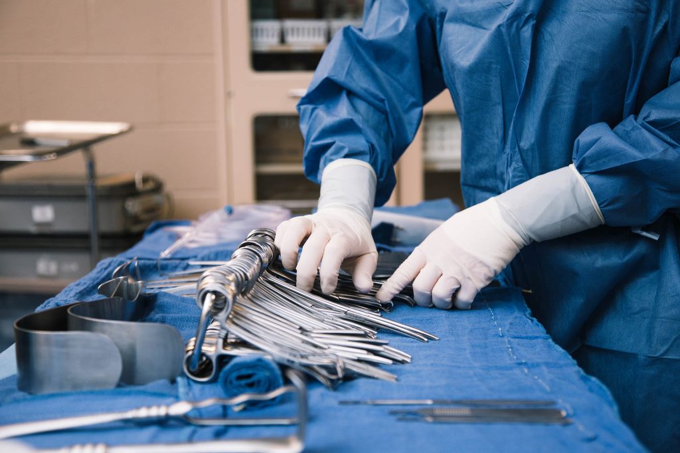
Along whichever side is longest, how long is the stainless steel instrument @ (448, 402)? Tell me briefly.
Answer:
It measures roughly 17.4 centimetres.
Width across the rolled blue towel, please. Tell me briefly.
Answer:
I'd say 5.4 centimetres.
